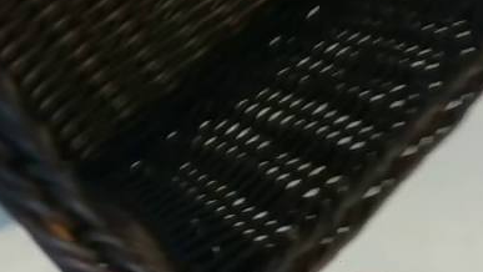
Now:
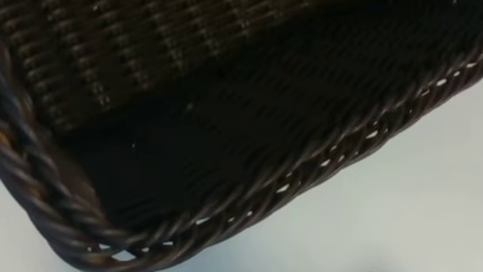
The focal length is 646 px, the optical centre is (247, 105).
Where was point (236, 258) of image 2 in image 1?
out of view
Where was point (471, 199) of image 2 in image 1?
out of view
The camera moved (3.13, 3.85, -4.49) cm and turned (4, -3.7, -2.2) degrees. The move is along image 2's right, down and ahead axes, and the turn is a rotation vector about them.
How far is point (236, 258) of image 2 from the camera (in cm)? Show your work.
In image 1: out of view, so can't triangulate
Depth: about 35.1 cm
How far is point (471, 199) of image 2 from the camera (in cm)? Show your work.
In image 1: out of view, so can't triangulate
Depth: about 43.0 cm
